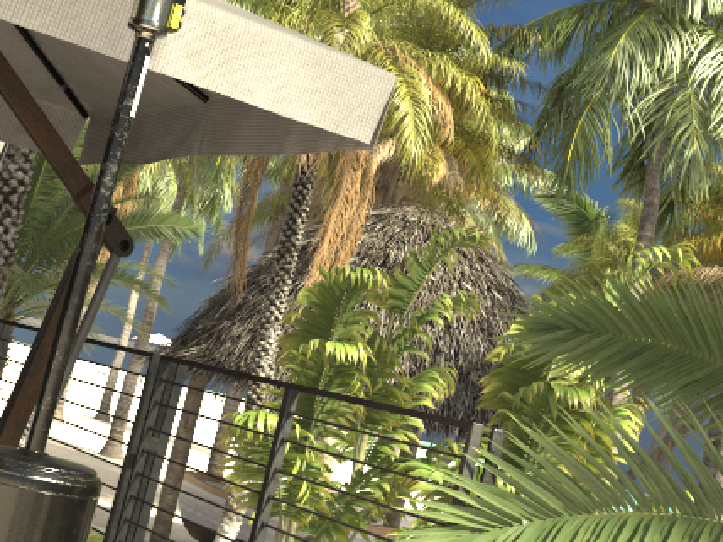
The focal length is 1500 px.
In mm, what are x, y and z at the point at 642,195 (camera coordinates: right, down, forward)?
(5923, -1598, 31327)

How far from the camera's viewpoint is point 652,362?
462 cm

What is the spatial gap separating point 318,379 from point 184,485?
14.4 m

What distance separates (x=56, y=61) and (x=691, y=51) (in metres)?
25.2

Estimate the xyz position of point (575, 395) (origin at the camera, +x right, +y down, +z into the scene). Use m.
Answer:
(1.46, 0.85, 10.29)

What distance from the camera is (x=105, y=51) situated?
368 centimetres

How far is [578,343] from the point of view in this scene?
4.71 m

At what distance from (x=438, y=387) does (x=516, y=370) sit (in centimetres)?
455

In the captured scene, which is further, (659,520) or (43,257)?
(43,257)

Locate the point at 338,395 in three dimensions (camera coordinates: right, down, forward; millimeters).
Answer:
(-55, 308, 3766)

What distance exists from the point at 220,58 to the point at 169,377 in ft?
4.38

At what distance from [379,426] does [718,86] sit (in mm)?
14685

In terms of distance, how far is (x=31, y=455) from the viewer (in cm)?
311

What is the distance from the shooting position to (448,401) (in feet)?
70.6

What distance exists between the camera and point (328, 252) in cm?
2043

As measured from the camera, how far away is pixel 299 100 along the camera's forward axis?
396 cm

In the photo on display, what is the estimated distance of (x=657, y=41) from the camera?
87.1 feet

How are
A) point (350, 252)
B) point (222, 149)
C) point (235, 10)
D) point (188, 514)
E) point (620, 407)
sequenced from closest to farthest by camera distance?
point (235, 10) → point (222, 149) → point (620, 407) → point (350, 252) → point (188, 514)

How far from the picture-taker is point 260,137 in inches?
187

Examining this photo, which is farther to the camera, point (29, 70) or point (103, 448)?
point (103, 448)

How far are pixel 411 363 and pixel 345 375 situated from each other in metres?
8.92

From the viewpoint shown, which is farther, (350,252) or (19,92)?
(350,252)

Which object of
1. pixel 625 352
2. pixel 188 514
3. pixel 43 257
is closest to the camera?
pixel 625 352
